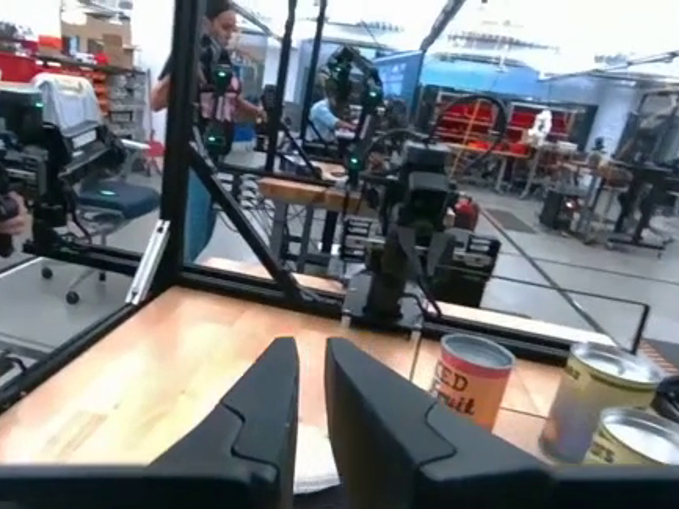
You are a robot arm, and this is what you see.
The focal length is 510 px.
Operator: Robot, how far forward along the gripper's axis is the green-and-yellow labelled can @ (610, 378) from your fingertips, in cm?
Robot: 26.6 cm along the approach axis.
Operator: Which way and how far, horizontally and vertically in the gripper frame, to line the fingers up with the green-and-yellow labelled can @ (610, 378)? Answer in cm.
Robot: It's 27.4 cm to the right and 16.6 cm down.
